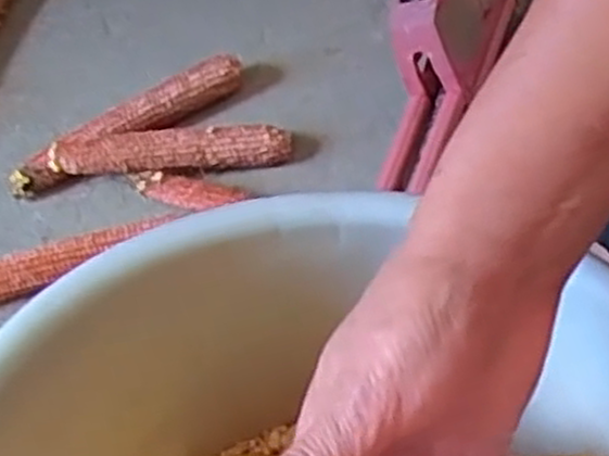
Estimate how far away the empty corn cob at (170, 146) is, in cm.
74.6
